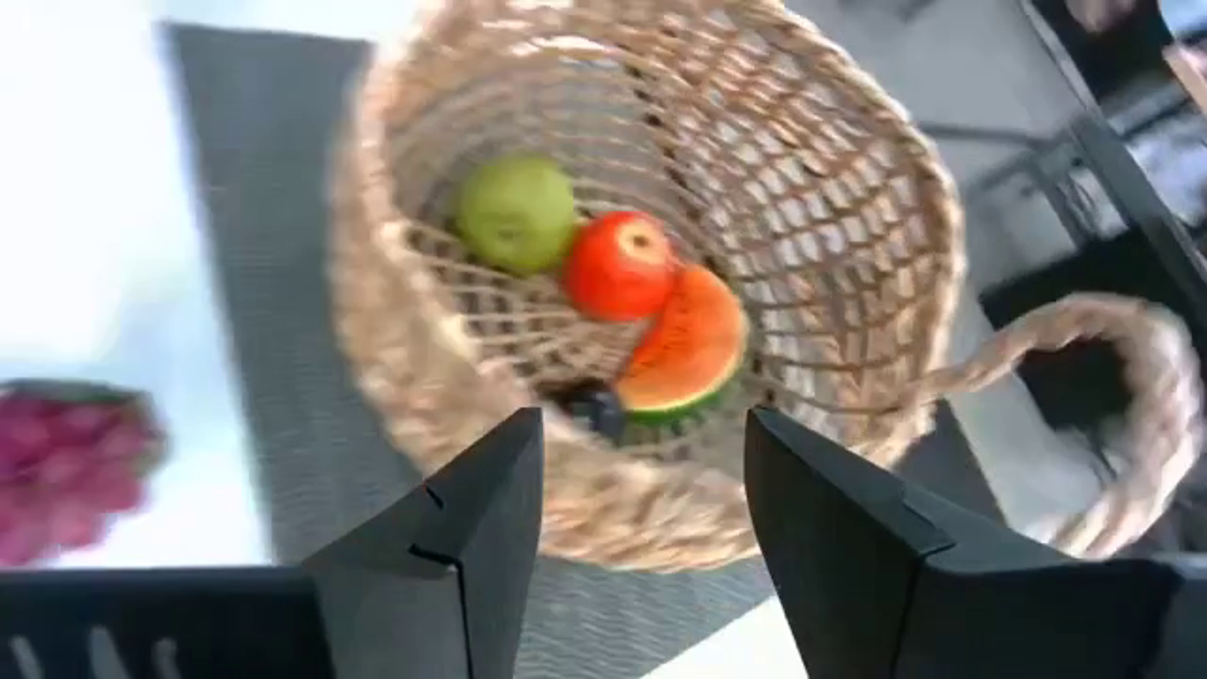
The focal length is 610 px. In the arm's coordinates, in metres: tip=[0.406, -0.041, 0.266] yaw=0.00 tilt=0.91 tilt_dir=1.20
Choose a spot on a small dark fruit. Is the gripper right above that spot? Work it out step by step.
Small dark fruit: at (595, 410)
Going straight down, the gripper lands at: (410, 574)
Offset right in the image ≈ 0.091 m
Offset up in the image ≈ 0.095 m
Image right, in the arm's axes = (cos(yaw), sin(yaw)) = (cos(0.00), sin(0.00)) = (1.000, 0.000)
Image up, in the arm's axes = (-sin(yaw), cos(yaw)) = (0.000, 1.000)
Move = offset right × image right + offset up × image up = 0.091 × (1.000, 0.000) + 0.095 × (0.000, 1.000) = (0.091, 0.095) m
Goal = tip + move = (0.406, -0.041) + (0.091, 0.095) = (0.497, 0.054) m
Length of the move = √(0.091² + 0.095²) = 0.132 m
Lined up (within 0.02 m)? 0.132 ≥ 0.02, so no
